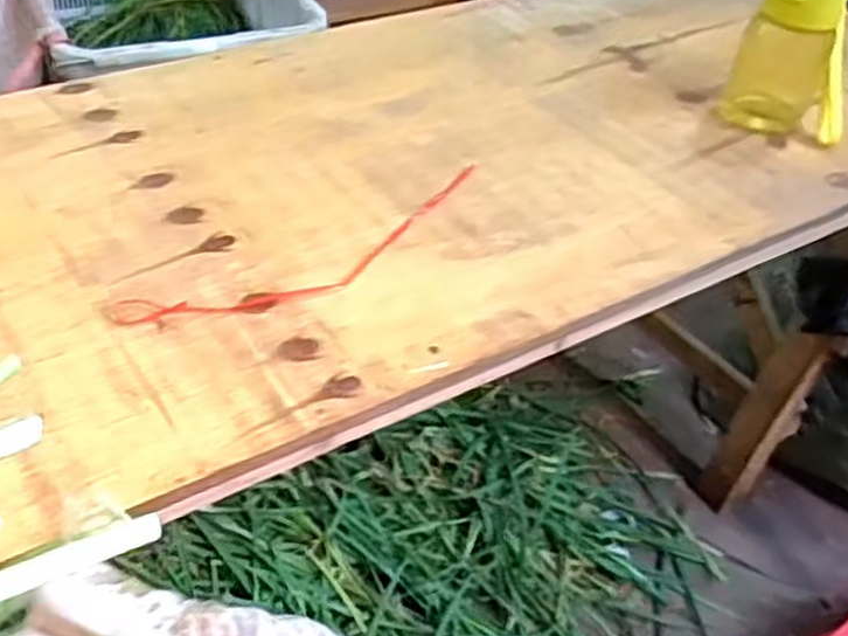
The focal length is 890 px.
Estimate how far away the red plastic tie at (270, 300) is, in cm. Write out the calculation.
Edge pixels: (108, 315), (474, 171)
Actual size ≈ 28.1 cm
Size in pixels = √((474 − 108)² + (315 − 171)²) = 393 px
Distance from the camera = focal length × actual size / size in pixels = 890 × 28.1 / 393 = 63.6 cm
